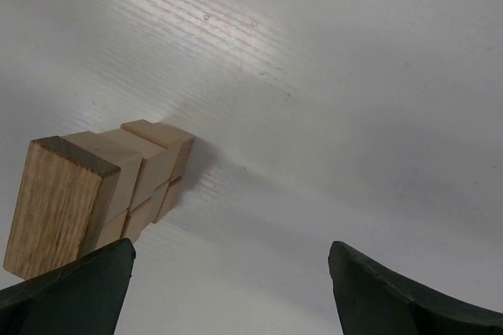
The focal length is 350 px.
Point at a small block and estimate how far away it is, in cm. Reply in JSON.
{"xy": [173, 190], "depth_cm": 24.8}
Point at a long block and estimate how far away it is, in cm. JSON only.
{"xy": [68, 183], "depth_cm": 12.3}
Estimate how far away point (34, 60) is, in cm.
24.7
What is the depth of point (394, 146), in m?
0.23
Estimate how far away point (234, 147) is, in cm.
24.6
